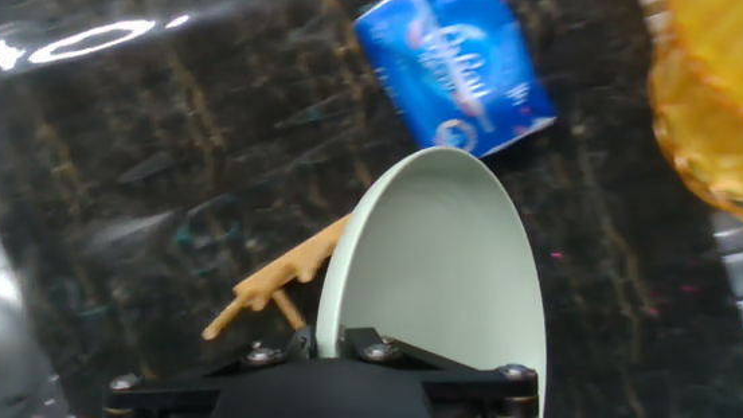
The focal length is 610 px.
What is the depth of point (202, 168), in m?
0.554
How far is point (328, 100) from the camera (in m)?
0.520
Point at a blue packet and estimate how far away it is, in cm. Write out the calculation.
Position in the image: (440, 34)
Edges: (394, 102), (519, 28)
Size in pixels = sqrt((519 - 394)^2 + (102 - 28)^2) = 145 px
True size ≈ 10.5 cm
Distance from the camera = focal length * true size / size in pixels = 610 * 10.5 / 145 = 44.2 cm
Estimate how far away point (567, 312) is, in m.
0.509
